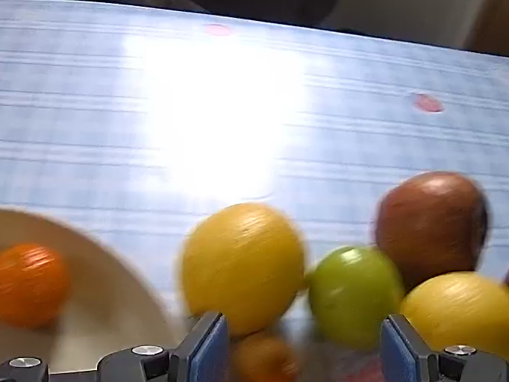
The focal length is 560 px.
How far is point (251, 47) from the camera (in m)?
0.448
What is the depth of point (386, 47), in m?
0.504
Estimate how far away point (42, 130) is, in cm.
32.7
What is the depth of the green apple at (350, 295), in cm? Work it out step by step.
Real size: about 4.9 cm
Edge pixels: (324, 340), (378, 249)
Apparent size = sqrt((378 - 324)^2 + (340 - 249)^2) = 106 px
Depth = focal length * real size / apparent size = 560 * 4.9 / 106 = 25.9 cm
